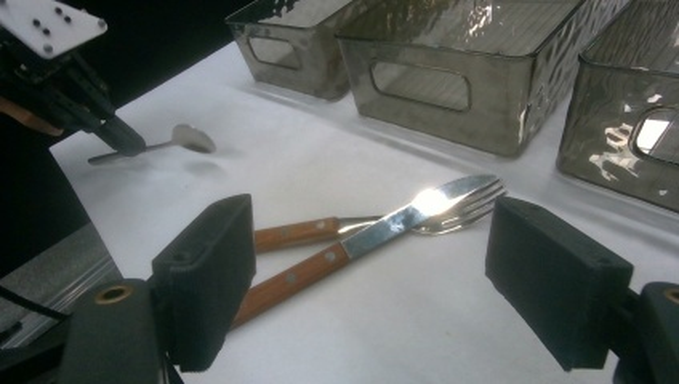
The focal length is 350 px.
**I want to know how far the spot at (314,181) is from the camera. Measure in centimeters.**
27.9

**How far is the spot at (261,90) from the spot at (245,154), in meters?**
0.119

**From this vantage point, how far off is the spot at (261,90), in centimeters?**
41.4

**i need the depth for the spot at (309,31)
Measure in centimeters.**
30.2

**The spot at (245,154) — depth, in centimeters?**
33.1

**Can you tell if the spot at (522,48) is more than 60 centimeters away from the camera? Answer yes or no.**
No.

